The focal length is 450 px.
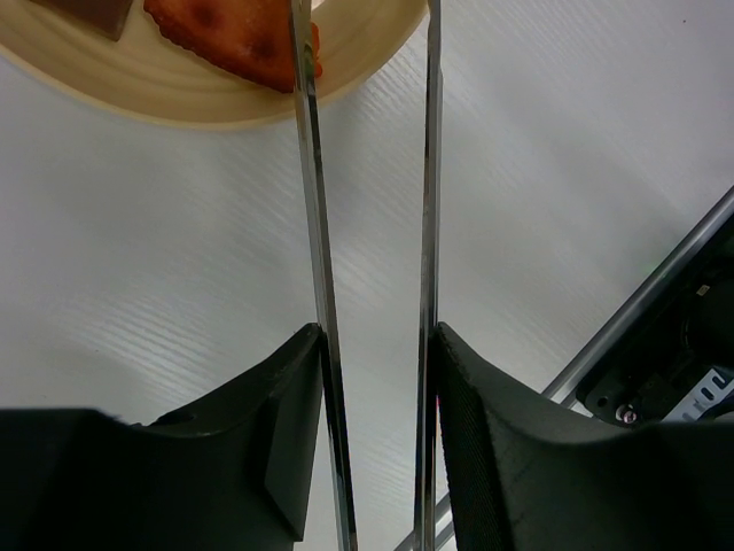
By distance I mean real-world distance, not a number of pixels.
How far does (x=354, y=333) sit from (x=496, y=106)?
0.135m

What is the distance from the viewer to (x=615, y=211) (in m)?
0.252

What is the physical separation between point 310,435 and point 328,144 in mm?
136

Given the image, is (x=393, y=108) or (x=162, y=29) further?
(x=393, y=108)

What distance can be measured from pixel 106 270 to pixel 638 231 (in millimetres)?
284

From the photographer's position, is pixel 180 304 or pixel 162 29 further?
pixel 180 304

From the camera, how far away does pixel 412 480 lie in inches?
11.32

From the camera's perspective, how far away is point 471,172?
0.226 m

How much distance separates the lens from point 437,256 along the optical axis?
0.236m

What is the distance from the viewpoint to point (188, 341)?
0.731 feet

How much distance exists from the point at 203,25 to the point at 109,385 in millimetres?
172

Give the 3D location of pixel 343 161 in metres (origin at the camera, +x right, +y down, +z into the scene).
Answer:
(-0.014, -0.054, 0.210)

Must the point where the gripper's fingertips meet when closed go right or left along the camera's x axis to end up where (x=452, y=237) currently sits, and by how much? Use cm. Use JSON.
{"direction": "right", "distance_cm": 4.1}

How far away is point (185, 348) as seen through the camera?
223 mm

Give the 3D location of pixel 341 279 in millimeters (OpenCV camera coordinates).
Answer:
(-16, 2, 230)

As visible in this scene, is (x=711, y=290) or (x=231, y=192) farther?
(x=711, y=290)

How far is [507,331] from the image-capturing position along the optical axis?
264mm

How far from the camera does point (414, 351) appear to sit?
254 millimetres

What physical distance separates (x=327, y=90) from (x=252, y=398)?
134 millimetres

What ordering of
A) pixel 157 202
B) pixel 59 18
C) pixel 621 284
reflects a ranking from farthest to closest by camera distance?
pixel 621 284
pixel 157 202
pixel 59 18

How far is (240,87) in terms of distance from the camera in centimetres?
18.1

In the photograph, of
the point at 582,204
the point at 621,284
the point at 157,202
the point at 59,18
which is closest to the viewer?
the point at 59,18

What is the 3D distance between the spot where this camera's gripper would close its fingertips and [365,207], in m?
0.088

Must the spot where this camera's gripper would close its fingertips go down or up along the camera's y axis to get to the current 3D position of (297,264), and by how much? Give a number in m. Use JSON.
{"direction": "up", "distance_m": 0.025}

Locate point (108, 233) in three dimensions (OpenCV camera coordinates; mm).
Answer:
(-118, -19, 198)

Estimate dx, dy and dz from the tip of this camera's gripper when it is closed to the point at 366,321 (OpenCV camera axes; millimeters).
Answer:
(-4, 5, 92)

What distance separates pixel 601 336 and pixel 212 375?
0.234 m
